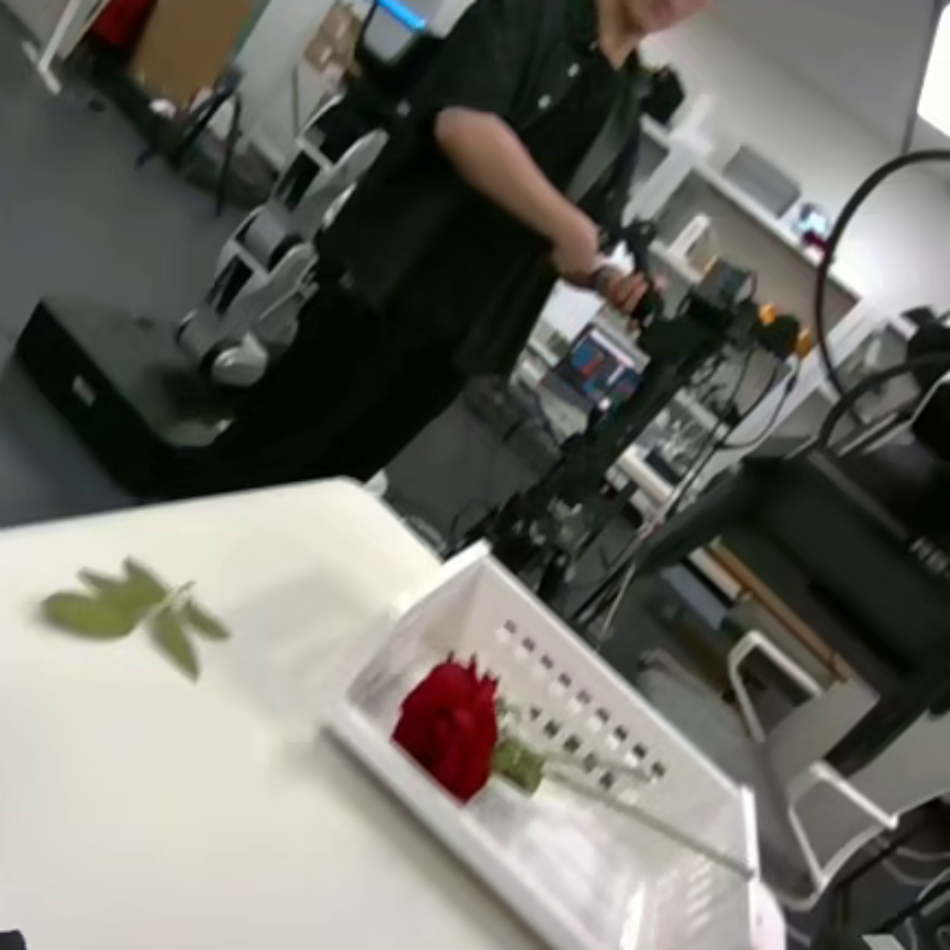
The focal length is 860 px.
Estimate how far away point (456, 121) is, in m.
1.42
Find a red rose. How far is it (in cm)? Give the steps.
Position in the image: (452, 723)
Edges: (419, 686), (491, 753)
Apparent size = sqrt((491 - 419)**2 + (753 - 686)**2) = 98 px
Real size ~ 7.8 cm
Distance from the camera = focal length * real size / apparent size = 860 * 7.8 / 98 = 68.4 cm
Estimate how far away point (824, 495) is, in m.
0.33
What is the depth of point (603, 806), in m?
0.86
